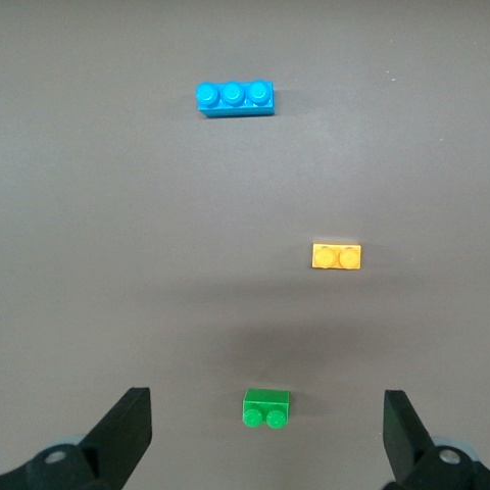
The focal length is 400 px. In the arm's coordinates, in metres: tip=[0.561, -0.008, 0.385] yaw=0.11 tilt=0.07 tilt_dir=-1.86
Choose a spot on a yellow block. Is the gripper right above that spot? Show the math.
Yellow block: at (337, 256)
Where the gripper would land: (294, 251)
Error right in the picture ≈ 0.056 m
Error up in the picture ≈ 0.000 m
Picture right, in the arm's axes = (cos(yaw), sin(yaw)) = (cos(0.11), sin(0.11)) = (0.994, 0.110)
Picture up, in the arm's axes = (-sin(yaw), cos(yaw)) = (-0.110, 0.994)
Move = error right * picture right + error up * picture up = 0.056 * (0.994, 0.110) + 0.000 * (-0.110, 0.994) = (0.056, 0.006) m
Goal = tip + move = (0.561, -0.008) + (0.056, 0.006) = (0.617, -0.002) m
Distance to move = sqrt(0.056^2 + 0.006^2) = 0.056 m
Lined up (within 0.02 m)? 0.056 >= 0.02, so no
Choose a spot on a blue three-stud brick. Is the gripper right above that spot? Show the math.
Blue three-stud brick: at (235, 99)
Where the gripper would land: (294, 251)
Error right in the picture ≈ -0.068 m
Error up in the picture ≈ 0.197 m
Picture right, in the arm's axes = (cos(yaw), sin(yaw)) = (cos(0.11), sin(0.11)) = (0.994, 0.110)
Picture up, in the arm's axes = (-sin(yaw), cos(yaw)) = (-0.110, 0.994)
Move = error right * picture right + error up * picture up = -0.068 * (0.994, 0.110) + 0.197 * (-0.110, 0.994) = (-0.089, 0.188) m
Goal = tip + move = (0.561, -0.008) + (-0.089, 0.188) = (0.472, 0.180) m
Distance to move = sqrt((-0.089)^2 + 0.188^2) = 0.208 m
Lined up (within 0.02 m)? 0.208 >= 0.02, so no
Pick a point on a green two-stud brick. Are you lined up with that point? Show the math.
Green two-stud brick: at (267, 407)
Where the gripper would land: (294, 251)
Error right in the picture ≈ -0.038 m
Error up in the picture ≈ -0.211 m
Picture right, in the arm's axes = (cos(yaw), sin(yaw)) = (cos(0.11), sin(0.11)) = (0.994, 0.110)
Picture up, in the arm's axes = (-sin(yaw), cos(yaw)) = (-0.110, 0.994)
Move = error right * picture right + error up * picture up = -0.038 * (0.994, 0.110) + (-0.211) * (-0.110, 0.994) = (-0.015, -0.214) m
Goal = tip + move = (0.561, -0.008) + (-0.015, -0.214) = (0.546, -0.222) m
Distance to move = sqrt((-0.015)^2 + (-0.214)^2) = 0.215 m
Lined up (within 0.02 m)? 0.215 >= 0.02, so no
